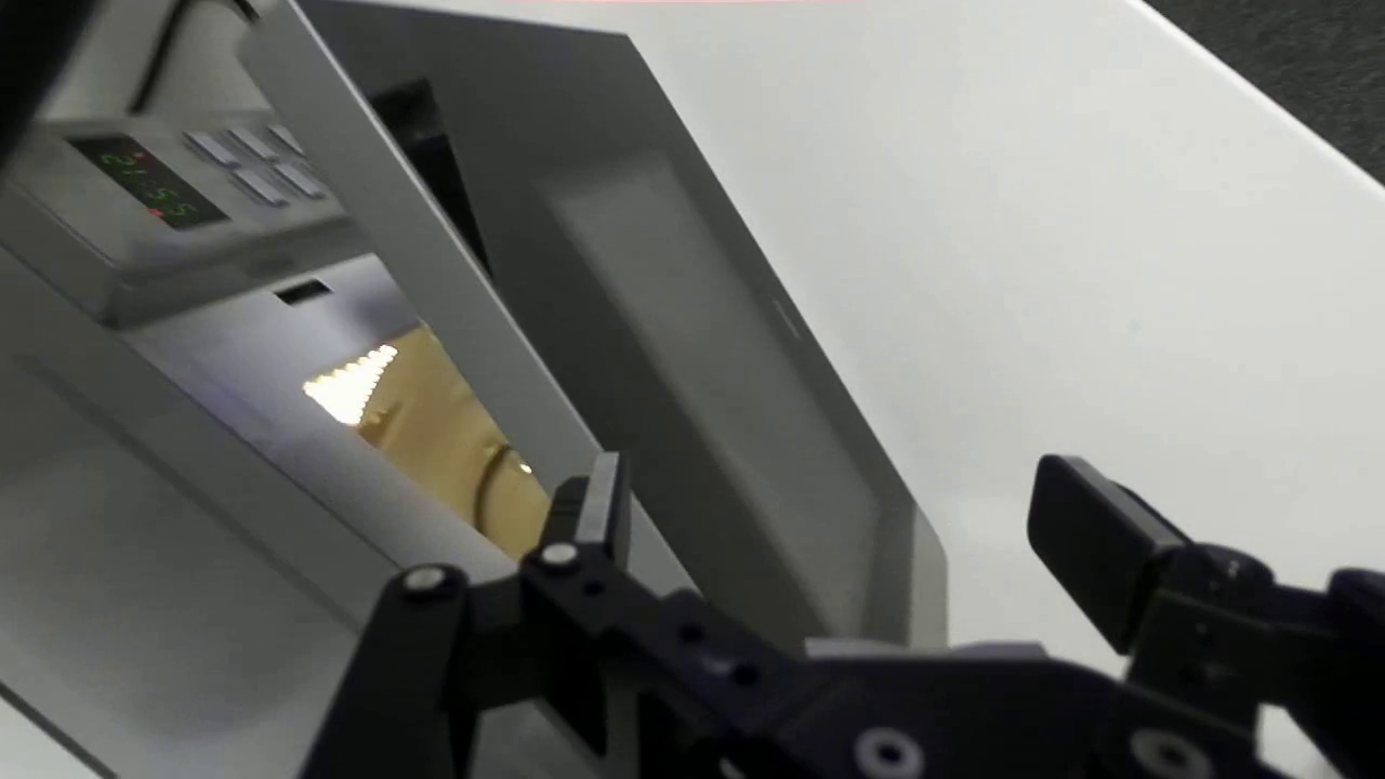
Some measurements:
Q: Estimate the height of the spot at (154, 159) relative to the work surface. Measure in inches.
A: 8.0 in
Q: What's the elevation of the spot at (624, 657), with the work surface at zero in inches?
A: 14.5 in
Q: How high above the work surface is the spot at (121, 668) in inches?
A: 10.0 in
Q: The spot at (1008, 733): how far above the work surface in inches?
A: 14.6 in
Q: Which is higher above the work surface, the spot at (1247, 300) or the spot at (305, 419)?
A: the spot at (305, 419)
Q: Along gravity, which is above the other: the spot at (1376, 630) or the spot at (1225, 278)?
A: the spot at (1376, 630)
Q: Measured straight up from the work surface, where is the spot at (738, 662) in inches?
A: 14.6 in
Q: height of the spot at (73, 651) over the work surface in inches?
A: 10.0 in
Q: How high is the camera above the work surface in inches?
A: 17.1 in
